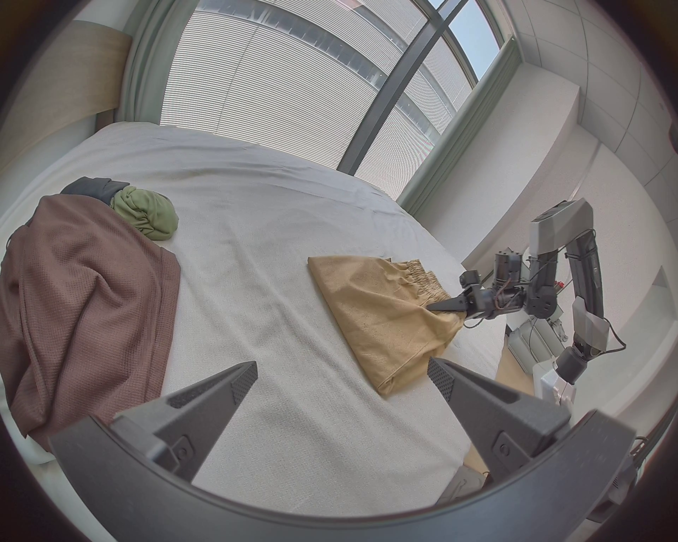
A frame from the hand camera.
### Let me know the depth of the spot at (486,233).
Somewhere near 1.536 meters.

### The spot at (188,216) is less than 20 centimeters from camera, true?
No

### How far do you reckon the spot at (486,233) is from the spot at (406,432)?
Just about 2.048 meters.

